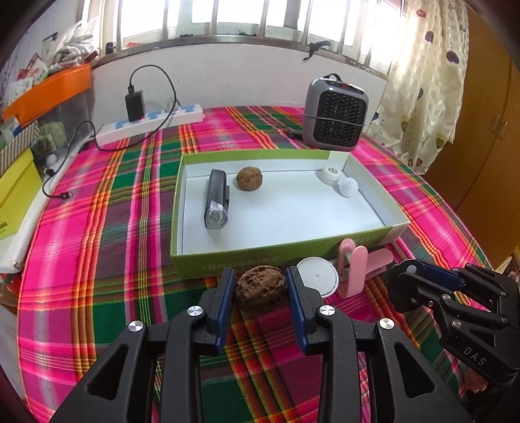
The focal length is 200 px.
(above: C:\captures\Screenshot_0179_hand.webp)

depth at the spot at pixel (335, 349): 6 centimeters
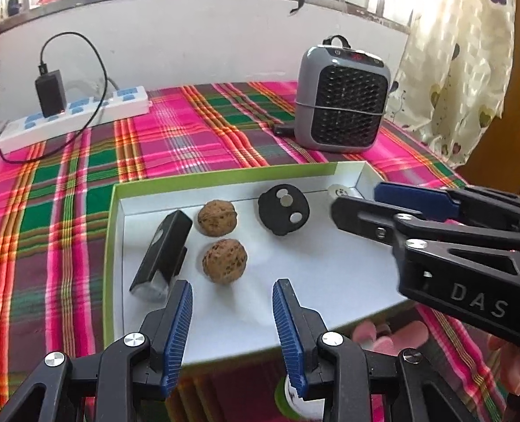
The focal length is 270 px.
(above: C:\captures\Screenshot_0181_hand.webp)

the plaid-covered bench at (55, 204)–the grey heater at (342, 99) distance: 33 centimeters
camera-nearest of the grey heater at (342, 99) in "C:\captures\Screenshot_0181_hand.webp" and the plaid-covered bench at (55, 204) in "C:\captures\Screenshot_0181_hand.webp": the plaid-covered bench
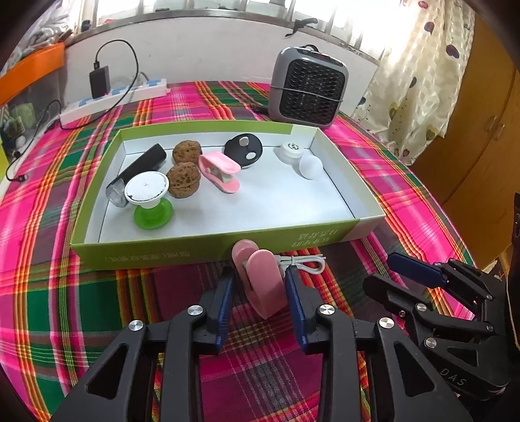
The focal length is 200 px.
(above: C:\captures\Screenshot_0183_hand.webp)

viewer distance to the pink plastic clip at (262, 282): 11 centimeters
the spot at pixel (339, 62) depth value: 22 centimeters
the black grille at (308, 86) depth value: 24 centimeters
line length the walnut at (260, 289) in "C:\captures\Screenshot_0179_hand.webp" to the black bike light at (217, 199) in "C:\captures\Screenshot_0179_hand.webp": 11 centimeters
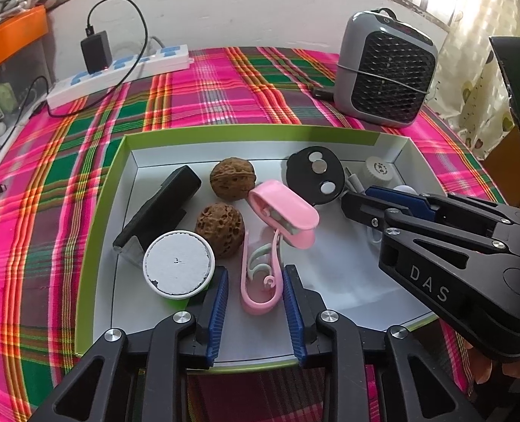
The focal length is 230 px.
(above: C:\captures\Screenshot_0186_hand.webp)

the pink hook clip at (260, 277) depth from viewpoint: 12 centimeters
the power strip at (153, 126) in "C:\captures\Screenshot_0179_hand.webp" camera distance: 35 centimeters
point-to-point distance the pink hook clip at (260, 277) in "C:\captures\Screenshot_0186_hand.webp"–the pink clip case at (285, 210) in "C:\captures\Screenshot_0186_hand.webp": 4 centimeters
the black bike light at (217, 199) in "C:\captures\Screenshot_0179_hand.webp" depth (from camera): 18 centimeters
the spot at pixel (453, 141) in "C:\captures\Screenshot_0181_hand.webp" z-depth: 69 centimeters
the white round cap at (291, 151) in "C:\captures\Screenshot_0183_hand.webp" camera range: 21 centimeters
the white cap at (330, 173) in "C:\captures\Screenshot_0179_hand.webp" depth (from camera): 25 centimeters
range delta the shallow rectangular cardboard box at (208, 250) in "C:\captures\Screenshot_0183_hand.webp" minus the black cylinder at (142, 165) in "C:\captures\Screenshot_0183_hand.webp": -3 centimeters
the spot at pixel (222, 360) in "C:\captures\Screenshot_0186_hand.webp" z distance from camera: 10 centimeters
